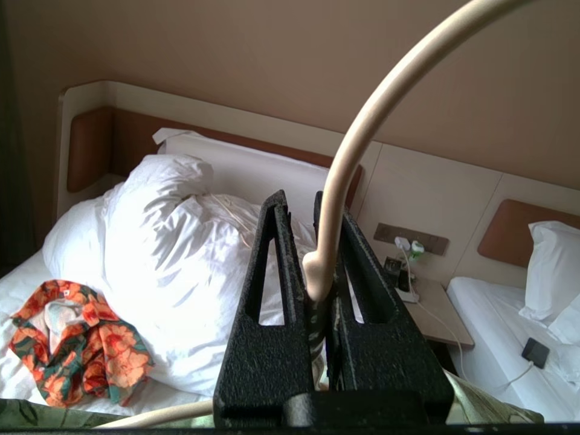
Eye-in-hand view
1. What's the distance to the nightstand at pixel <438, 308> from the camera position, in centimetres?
175.2 cm
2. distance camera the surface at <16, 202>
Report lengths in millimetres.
1841 mm
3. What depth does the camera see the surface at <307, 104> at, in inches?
64.9 in
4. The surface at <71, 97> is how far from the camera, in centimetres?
136.9 cm
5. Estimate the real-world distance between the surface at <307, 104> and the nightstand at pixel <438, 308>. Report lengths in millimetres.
1059 mm
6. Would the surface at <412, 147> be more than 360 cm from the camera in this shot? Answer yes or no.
No
